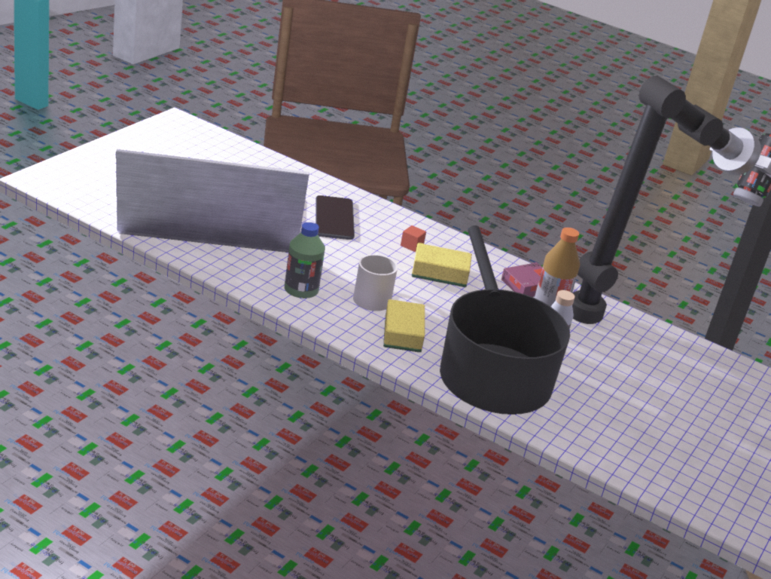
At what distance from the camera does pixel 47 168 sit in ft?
7.883

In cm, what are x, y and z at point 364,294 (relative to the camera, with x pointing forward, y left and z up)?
(213.7, 3.8, -0.9)

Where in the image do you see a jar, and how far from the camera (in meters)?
(755, 179), 2.267 meters

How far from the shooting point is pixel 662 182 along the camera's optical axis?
16.206 ft

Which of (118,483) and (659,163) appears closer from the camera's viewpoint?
(118,483)

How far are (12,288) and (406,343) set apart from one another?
1925mm

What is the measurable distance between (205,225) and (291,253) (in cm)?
19.9

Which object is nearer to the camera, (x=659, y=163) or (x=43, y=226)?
(x=43, y=226)

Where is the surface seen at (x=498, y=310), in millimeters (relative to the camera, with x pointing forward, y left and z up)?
(2075, -196, -37)

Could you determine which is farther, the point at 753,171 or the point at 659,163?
the point at 659,163

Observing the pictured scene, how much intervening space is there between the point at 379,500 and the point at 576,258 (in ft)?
3.836

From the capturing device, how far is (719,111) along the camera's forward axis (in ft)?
16.406

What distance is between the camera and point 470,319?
206.6 cm

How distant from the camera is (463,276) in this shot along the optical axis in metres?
2.253

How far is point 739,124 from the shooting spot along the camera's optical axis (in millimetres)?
5614

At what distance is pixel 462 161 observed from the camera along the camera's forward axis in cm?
481.4

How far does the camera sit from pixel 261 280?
2176 millimetres

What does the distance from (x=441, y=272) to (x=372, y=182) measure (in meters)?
1.308

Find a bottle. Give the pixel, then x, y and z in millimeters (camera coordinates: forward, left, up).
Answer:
(305, 262), at (2109, 141, 47)
